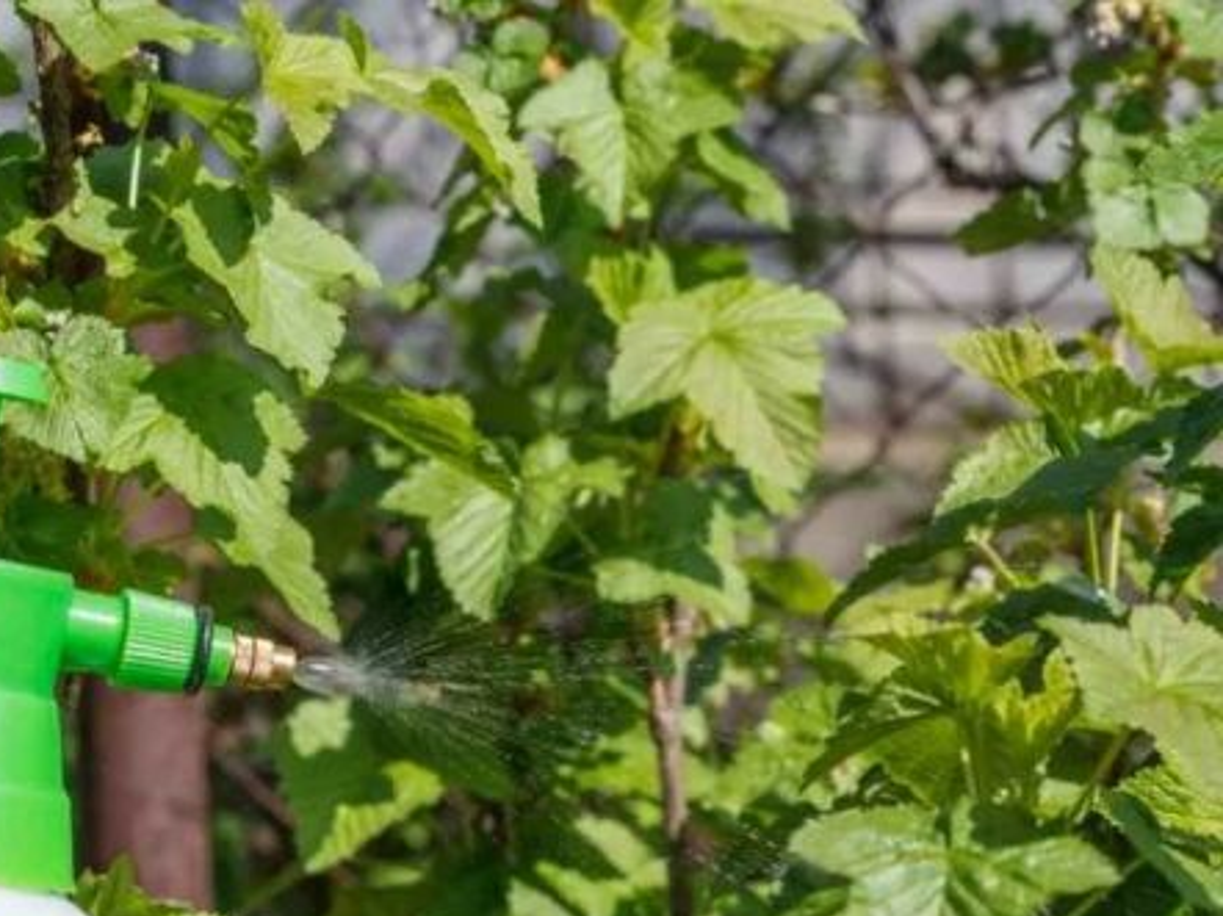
Prompt: Say the depth of the green leaf seen at (942, 900). Answer in cm.
Response: 136

Prompt: Say the depth of point (986, 720). Answer in cm.
Response: 142

Prompt: Say the depth of point (95, 280). Answer in cm.
Response: 148

Prompt: Say the depth of point (665, 748). Answer in cm.
Response: 172

Prompt: Say the depth of point (936, 837). Answer in cm.
Response: 138

